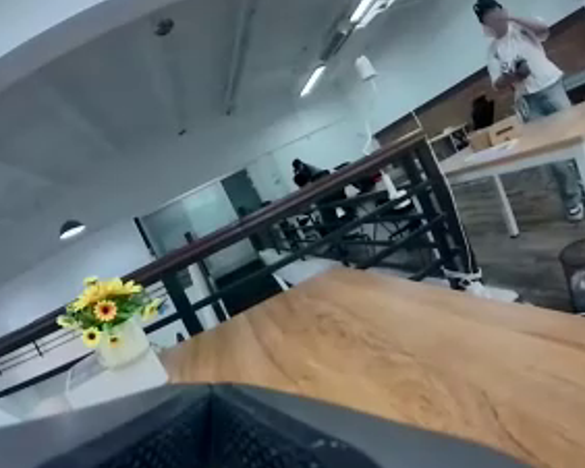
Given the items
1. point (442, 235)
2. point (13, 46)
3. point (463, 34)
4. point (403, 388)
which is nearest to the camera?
point (403, 388)

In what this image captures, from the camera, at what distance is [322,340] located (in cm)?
53.5

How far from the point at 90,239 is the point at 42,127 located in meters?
2.896

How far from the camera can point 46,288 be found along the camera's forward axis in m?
5.155

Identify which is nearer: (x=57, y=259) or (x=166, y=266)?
(x=166, y=266)

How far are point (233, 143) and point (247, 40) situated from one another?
2553 mm

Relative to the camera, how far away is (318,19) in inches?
178.27

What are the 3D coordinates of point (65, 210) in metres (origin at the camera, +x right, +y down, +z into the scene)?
(-4.600, -0.497, 5.306)

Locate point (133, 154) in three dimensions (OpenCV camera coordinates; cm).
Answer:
(-328.7, -172.4, 591.6)

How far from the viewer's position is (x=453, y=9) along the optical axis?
13.702ft

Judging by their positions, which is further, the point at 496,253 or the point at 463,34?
the point at 463,34

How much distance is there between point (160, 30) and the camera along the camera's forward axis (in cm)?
233.9

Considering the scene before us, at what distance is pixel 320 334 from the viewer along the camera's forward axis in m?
0.559

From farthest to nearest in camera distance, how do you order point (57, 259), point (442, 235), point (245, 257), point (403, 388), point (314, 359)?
1. point (245, 257)
2. point (57, 259)
3. point (442, 235)
4. point (314, 359)
5. point (403, 388)

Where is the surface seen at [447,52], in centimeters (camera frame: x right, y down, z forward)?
(266.2, -290.6, 473.9)

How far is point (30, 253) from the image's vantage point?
4.895 meters

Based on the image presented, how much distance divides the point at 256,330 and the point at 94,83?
13.836 ft

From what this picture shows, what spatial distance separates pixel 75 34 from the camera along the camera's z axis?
1.053 m

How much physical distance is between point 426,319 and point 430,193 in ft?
4.316

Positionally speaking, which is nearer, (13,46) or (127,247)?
(13,46)

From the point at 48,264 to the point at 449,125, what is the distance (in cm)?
829.8

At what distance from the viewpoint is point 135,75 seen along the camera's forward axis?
3.712m

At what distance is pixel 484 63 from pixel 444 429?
5605 mm
